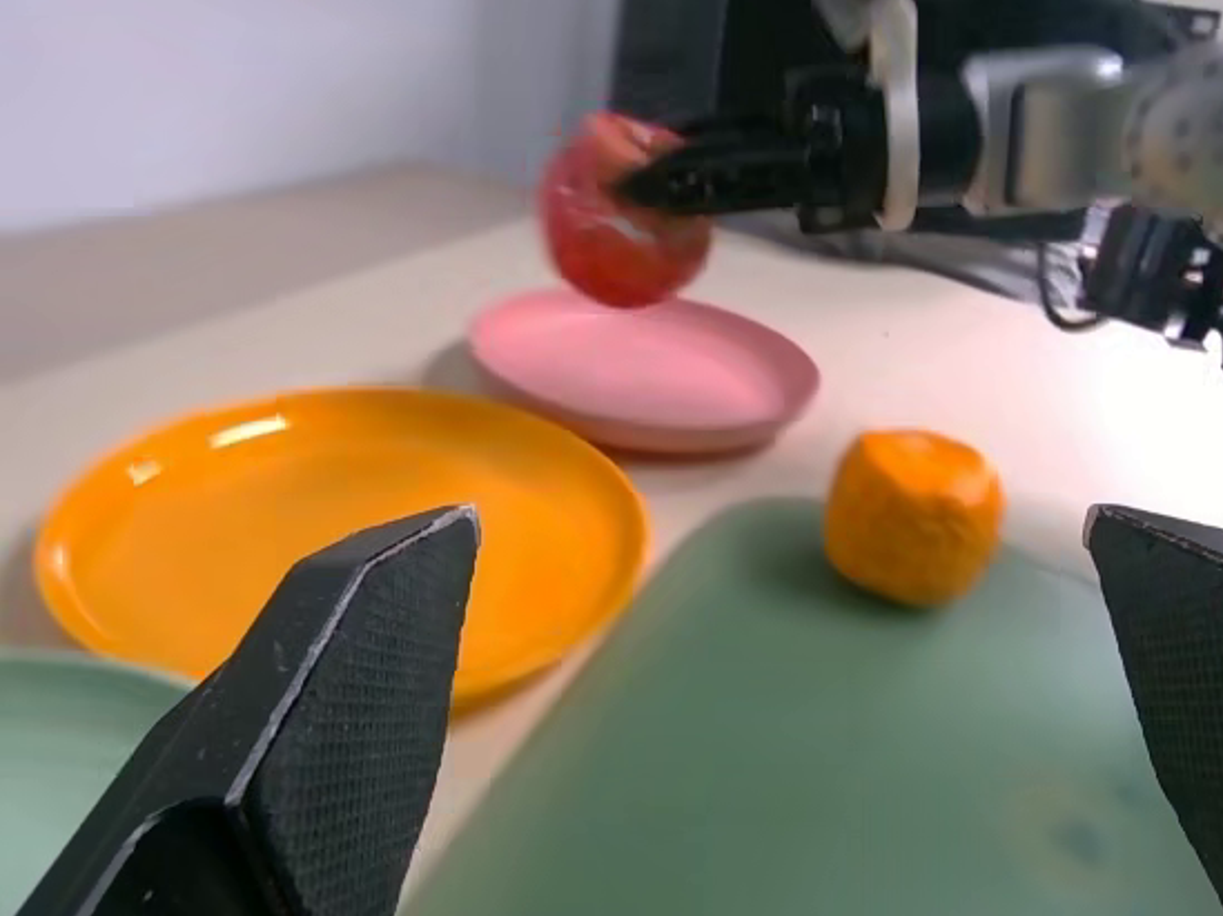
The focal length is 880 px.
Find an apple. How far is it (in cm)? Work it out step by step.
Location: (622, 257)
Endpoints: (585, 121), (654, 302)
Span in the image = √((654 - 585)² + (302 - 121)²) = 194 px
True span ≈ 7.8 cm
Depth = focal length × true span / span in the image = 880 × 7.8 / 194 = 35.4 cm
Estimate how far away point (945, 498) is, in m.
0.315
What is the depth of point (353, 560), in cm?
7.6
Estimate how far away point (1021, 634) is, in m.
0.333
